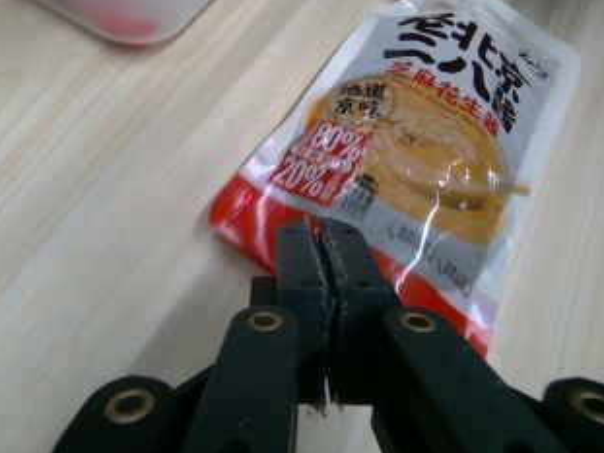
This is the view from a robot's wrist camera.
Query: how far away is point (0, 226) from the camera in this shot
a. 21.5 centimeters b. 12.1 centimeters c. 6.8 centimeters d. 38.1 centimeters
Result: b.
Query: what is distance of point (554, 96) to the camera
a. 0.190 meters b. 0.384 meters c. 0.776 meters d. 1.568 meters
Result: a.
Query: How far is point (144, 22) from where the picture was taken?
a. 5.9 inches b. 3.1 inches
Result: a.
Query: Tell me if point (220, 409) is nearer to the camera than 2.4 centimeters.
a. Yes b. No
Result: b.
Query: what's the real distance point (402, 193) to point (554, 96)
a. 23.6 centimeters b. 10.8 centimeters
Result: b.
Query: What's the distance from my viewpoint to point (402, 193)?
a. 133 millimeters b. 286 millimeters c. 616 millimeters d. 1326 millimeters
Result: a.
